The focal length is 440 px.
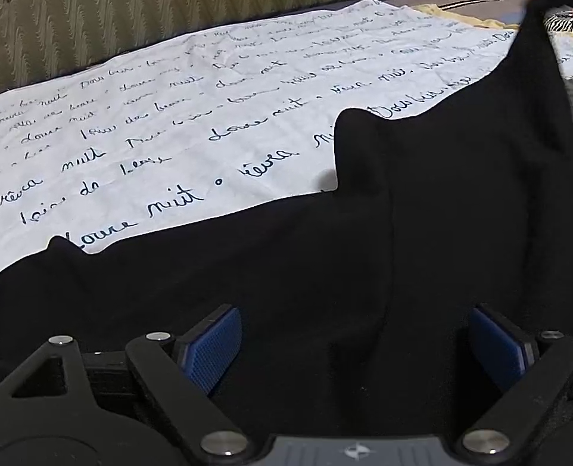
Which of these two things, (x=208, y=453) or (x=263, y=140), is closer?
(x=208, y=453)

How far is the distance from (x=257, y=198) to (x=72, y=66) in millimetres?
918

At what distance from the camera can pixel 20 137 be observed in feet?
1.380

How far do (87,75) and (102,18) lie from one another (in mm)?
452

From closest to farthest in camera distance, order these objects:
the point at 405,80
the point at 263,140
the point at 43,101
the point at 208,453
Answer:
the point at 208,453, the point at 263,140, the point at 405,80, the point at 43,101

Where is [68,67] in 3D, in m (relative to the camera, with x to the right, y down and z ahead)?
(-0.529, -0.374, 0.914)

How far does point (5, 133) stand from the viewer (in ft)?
1.436

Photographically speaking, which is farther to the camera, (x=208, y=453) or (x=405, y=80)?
(x=405, y=80)

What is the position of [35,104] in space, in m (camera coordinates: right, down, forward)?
(-0.341, -0.160, 0.510)

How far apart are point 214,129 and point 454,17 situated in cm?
63.9

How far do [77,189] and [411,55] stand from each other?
38.3 cm

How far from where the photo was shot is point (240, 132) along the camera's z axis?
32.6 centimetres

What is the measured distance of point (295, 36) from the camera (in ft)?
2.025

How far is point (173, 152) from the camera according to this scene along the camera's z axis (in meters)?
0.315

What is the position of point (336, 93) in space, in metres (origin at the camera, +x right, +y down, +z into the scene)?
(0.042, -0.121, 0.374)

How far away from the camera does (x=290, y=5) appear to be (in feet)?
4.020

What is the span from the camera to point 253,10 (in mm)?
1158

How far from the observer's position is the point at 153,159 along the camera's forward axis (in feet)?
1.022

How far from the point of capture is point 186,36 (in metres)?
0.685

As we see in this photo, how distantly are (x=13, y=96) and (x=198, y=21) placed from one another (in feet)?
2.129

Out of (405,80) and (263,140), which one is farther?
(405,80)

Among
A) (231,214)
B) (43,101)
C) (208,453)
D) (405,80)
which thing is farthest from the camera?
(43,101)

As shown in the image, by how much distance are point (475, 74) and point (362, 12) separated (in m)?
0.483
